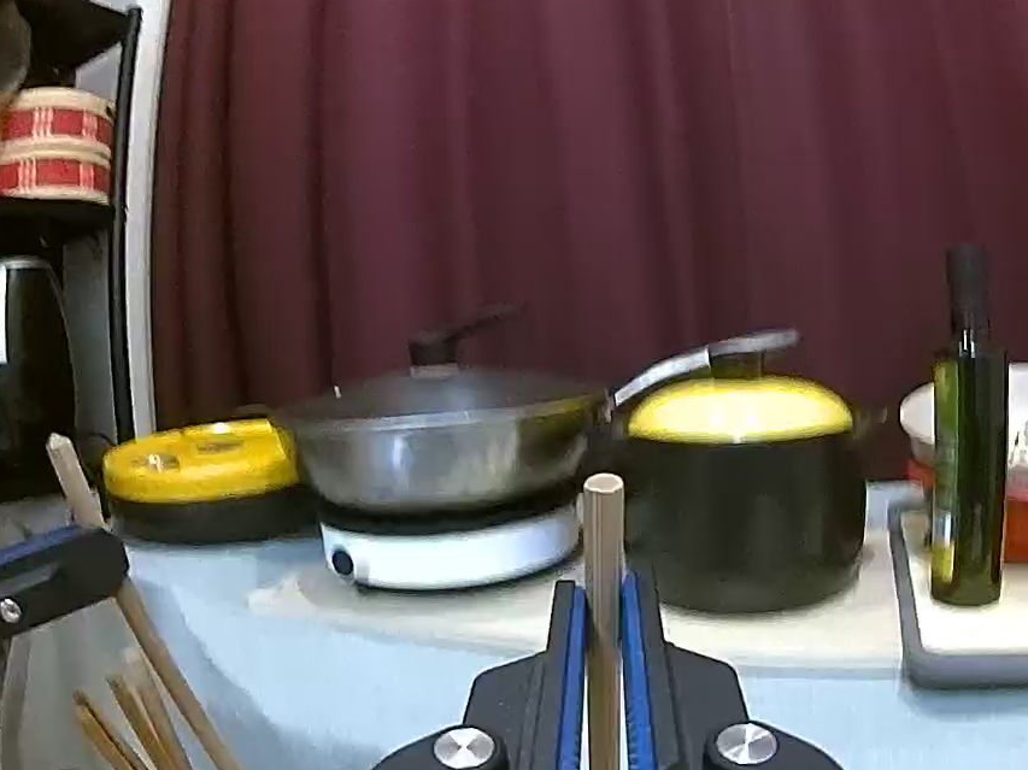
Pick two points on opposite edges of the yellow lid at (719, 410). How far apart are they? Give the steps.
Real size ~ 17.7 cm
Edges: (632, 413), (848, 406)
Size in pixels = sqrt((848 - 632)**2 + (413 - 406)**2) = 216 px
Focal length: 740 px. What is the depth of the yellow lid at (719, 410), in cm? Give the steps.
Depth = focal length * real size / size in pixels = 740 * 17.7 / 216 = 60.6 cm
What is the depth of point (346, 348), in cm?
109.6
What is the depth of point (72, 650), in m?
0.631
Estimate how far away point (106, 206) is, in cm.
93.0
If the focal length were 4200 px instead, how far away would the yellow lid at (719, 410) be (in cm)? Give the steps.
Depth = focal length * real size / size in pixels = 4200 * 17.7 / 216 = 344.2 cm
